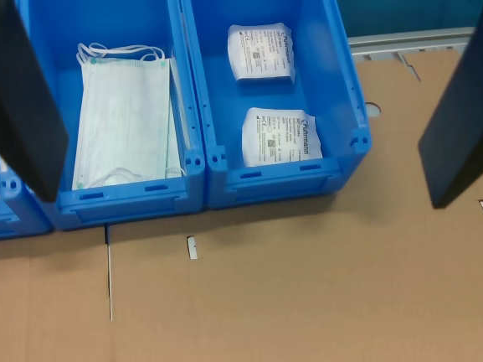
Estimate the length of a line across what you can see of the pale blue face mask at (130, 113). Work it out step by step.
Actual span ≈ 10.0 cm
Opposite edges: (80, 117), (172, 110)
Span in the image = √((172 − 80)² + (117 − 110)²) = 92 px
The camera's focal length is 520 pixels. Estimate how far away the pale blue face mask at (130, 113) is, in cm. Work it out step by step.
Depth = focal length × actual span / span in the image = 520 × 10.0 / 92 = 56.5 cm
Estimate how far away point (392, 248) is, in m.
0.53
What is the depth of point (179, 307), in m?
0.48
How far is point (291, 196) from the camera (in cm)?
54.4
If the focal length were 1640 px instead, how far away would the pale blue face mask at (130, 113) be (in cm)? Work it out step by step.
Depth = focal length × actual span / span in the image = 1640 × 10.0 / 92 = 178.3 cm
